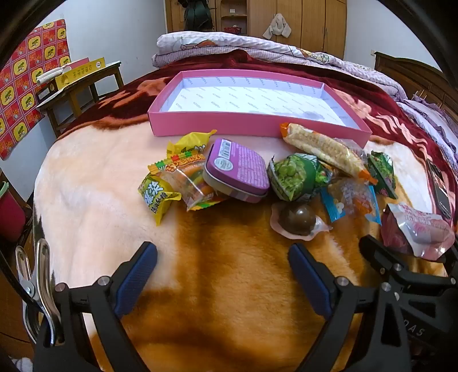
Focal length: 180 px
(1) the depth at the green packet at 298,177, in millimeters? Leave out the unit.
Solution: 108
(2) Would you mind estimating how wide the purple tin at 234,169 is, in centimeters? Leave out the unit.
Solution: 4.4
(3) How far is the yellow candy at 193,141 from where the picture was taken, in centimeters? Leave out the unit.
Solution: 14.9
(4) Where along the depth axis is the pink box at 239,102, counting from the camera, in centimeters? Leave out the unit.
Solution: 23.3
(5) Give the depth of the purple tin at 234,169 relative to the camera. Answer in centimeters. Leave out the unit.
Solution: 11.3
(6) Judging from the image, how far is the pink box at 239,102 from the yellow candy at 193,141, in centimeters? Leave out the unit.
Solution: 13.3
